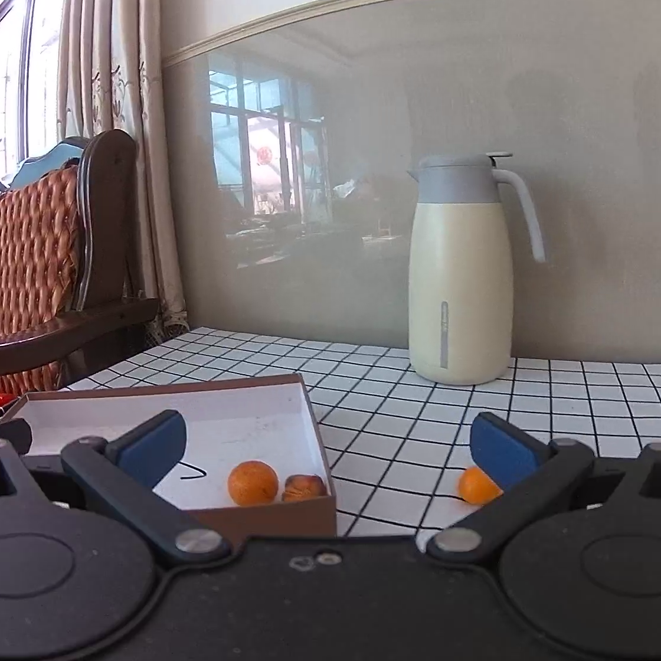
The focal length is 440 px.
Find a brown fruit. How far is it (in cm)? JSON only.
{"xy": [299, 487], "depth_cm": 29.7}
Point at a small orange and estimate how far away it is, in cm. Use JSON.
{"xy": [253, 481], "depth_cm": 30.7}
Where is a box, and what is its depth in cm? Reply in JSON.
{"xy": [237, 420], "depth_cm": 45.8}
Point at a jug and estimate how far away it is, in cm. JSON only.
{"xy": [460, 249], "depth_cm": 47.5}
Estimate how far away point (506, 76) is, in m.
0.513
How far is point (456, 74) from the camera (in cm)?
54.4
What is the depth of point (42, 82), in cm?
119.0
